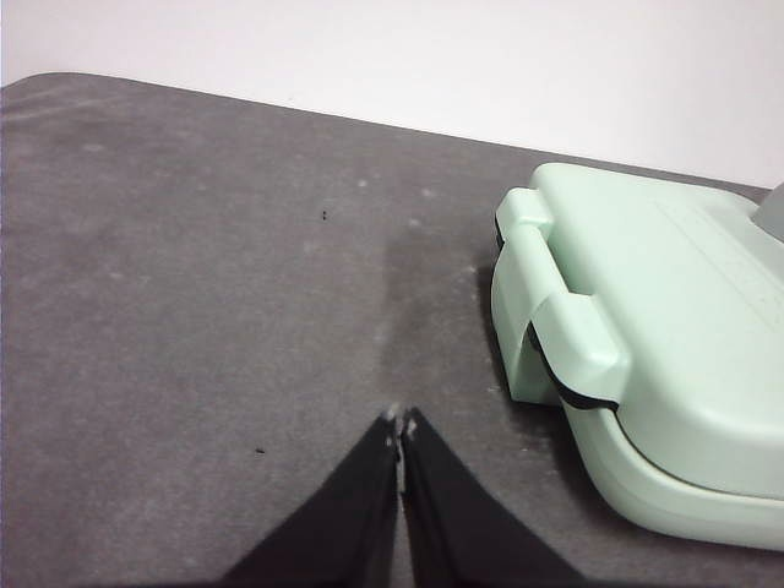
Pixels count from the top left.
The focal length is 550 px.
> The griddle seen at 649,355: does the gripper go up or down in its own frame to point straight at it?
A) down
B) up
A
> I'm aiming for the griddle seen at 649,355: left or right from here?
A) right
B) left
A
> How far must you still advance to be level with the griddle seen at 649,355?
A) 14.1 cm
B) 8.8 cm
B
